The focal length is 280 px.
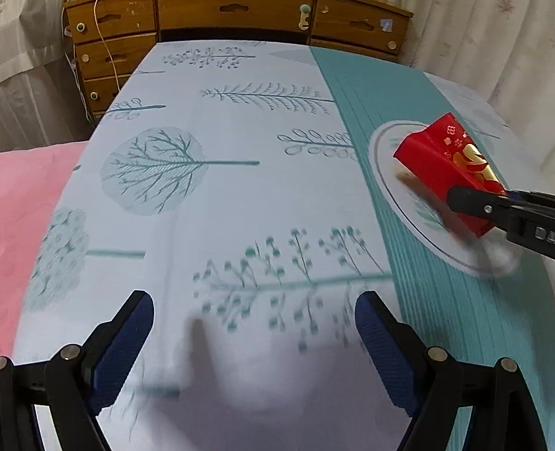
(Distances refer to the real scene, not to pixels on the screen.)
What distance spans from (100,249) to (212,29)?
0.85 metres

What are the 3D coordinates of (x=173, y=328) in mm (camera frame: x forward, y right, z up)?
(138, -55, -56)

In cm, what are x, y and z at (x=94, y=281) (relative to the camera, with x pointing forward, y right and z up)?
(14.3, -11.0, -3.5)

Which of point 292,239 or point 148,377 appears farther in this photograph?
point 292,239

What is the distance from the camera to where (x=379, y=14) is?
688 mm

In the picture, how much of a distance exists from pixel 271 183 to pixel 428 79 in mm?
423

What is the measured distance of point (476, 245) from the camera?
0.670ft

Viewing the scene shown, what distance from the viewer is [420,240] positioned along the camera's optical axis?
0.20 meters

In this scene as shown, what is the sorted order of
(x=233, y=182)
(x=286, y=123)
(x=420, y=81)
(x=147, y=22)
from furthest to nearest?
(x=147, y=22) → (x=420, y=81) → (x=286, y=123) → (x=233, y=182)

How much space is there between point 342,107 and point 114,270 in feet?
0.89

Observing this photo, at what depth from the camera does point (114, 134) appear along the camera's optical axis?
8.61 inches

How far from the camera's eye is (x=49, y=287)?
0.438 ft

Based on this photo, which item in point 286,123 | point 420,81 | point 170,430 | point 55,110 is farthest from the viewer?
point 55,110

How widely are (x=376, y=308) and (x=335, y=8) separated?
0.93 meters

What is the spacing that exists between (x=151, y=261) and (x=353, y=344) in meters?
0.13

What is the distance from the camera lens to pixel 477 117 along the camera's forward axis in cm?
37.0

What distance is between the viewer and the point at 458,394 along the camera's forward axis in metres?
0.05

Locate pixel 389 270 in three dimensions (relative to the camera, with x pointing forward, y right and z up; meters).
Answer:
(0.178, 0.076, -0.030)

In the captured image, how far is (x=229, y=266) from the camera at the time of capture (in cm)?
16.5

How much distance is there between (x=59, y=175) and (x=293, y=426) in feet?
1.44

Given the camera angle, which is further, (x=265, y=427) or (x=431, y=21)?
(x=431, y=21)

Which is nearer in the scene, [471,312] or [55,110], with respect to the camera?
[471,312]

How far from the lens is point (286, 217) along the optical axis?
0.19m
